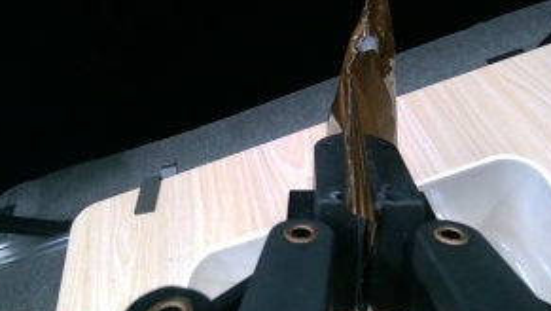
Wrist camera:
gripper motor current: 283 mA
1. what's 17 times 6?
102
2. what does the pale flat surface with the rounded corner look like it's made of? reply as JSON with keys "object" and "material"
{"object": "pale flat surface", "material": "wood or wood-grain laminate"}
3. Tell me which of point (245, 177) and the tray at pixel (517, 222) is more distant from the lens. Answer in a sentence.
Between point (245, 177) and the tray at pixel (517, 222), the object deeper in the scene is point (245, 177).
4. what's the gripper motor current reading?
283 mA
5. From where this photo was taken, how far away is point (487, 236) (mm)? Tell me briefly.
Point (487, 236) is at a depth of 306 millimeters.
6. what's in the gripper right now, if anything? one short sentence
The gripper is holding a thin, crinkled, brownish-gold packet seen nearly edge-on.
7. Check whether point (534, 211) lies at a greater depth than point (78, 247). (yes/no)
no
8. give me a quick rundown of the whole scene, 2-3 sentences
A black gripper is closed on something above a white, smooth-sided container with rounded corners. Behind that is a pale wood-grain surface with a rounded corner, with a grey textured surface beyond it. The far background is black.
